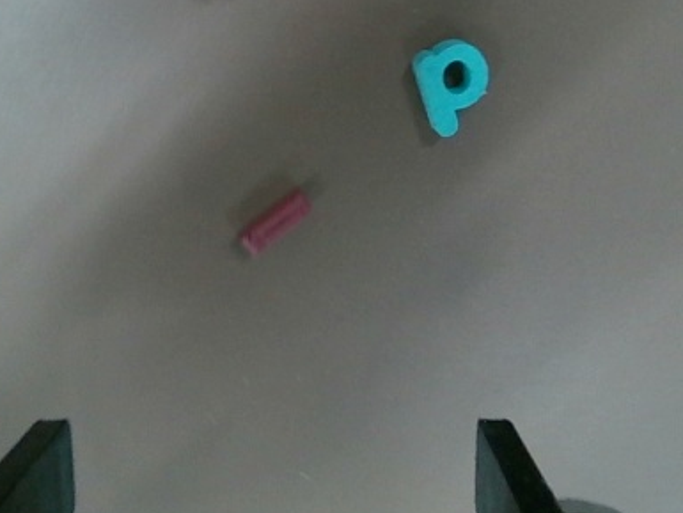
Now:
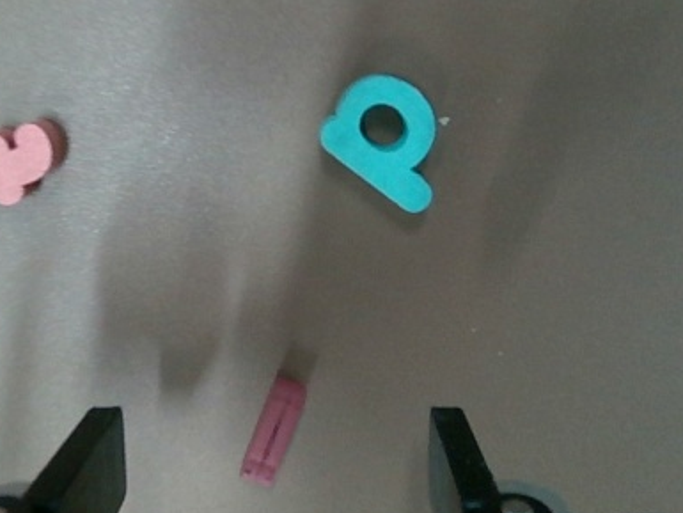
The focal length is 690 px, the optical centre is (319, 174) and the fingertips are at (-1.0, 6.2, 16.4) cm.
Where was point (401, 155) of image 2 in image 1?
[455, 98]
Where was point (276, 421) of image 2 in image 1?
[285, 216]
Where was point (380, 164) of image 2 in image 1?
[441, 97]
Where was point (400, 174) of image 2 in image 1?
[447, 110]
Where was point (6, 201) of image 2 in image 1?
out of view
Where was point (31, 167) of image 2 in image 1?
out of view
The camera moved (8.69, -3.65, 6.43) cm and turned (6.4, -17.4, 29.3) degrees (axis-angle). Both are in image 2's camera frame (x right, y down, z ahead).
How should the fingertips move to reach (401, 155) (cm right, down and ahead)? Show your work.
In image 1: (455, 98)
Lens distortion: small
With the camera's turn undone = (455, 98) rotated by (-6.4, 17.4, -29.3) degrees = (639, 51)
Parallax in x = 639 − 401 = 238 px
Pixels from centre = 639 − 319 = 320 px
Depth = (focal length × move right − pixels from centre × move ahead) ÷ parallax = (690 × 8.69 − 320 × 6.43) ÷ 238 = (5996.1 − 2057.6) ÷ 238 = 3938.5 ÷ 238 = 16.5 cm
Right of the camera = (x − centre x) × depth ÷ focal length = (401 − 319) × 16.5 ÷ 690 = 2.0 cm
Down from the camera = (y − centre y) × depth ÷ focal length = (155 − 174) × 16.5 ÷ 690 = -0.5 cm
Offset = (right, down, depth) − fingertips = (2.0, -0.5, 16.5) − (-1.0, 6.2, 16.4) = (3.0, -6.7, 0.1) cm
Between the fingers? no
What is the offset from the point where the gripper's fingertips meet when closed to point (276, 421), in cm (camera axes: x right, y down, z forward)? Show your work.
In image 1: (285, 216)
Lens distortion: small
With the camera's turn undone = (285, 216) rotated by (-6.4, 17.4, -29.3) degrees = (537, 252)
Parallax in x = 537 − 276 = 261 px
Pixels from centre = 537 − 319 = 218 px
Depth = (focal length × move right − pixels from centre × move ahead) ÷ parallax = (690 × 8.69 − 218 × 6.43) ÷ 261 = (5996.1 − 1401.74) ÷ 261 = 4594.36 ÷ 261 = 17.6 cm
Right of the camera = (x − centre x) × depth ÷ focal length = (276 − 319) × 17.6 ÷ 690 = -1.1 cm
Down from the camera = (y − centre y) × depth ÷ focal length = (421 − 174) × 17.6 ÷ 690 = 6.3 cm
Offset = (right, down, depth) − fingertips = (-1.1, 6.3, 17.6) − (-1.0, 6.2, 16.4) = (-0.1, 0.1, 1.2) cm
Between the fingers? maybe
